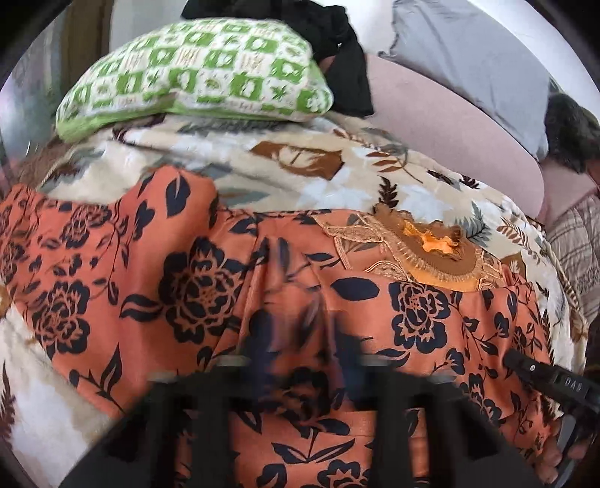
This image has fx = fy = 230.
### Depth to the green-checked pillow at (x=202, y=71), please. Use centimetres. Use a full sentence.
The depth of the green-checked pillow at (x=202, y=71) is 21.6 centimeters.

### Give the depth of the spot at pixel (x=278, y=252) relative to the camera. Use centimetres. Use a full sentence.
The spot at pixel (x=278, y=252) has a depth from the camera of 16.0 centimeters.

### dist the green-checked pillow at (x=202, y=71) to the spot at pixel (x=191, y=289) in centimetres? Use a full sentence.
Going straight from the green-checked pillow at (x=202, y=71) to the spot at pixel (x=191, y=289) covers 29.3 centimeters.

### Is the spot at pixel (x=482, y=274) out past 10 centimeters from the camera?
yes

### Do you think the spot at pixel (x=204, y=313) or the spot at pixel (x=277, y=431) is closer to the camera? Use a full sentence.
Comparing the spot at pixel (x=204, y=313) and the spot at pixel (x=277, y=431), the smaller distance from the camera belongs to the spot at pixel (x=277, y=431).

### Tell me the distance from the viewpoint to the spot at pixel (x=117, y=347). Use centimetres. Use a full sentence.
Along the camera's viewing axis, the spot at pixel (x=117, y=347) is 9.8 centimeters out.

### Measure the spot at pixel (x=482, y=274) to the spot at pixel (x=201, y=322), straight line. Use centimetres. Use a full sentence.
The segment joining the spot at pixel (x=482, y=274) and the spot at pixel (x=201, y=322) has a length of 31.2 centimeters.

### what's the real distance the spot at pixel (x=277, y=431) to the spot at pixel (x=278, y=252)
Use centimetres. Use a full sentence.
The real-world distance between the spot at pixel (x=277, y=431) and the spot at pixel (x=278, y=252) is approximately 11.4 centimeters.

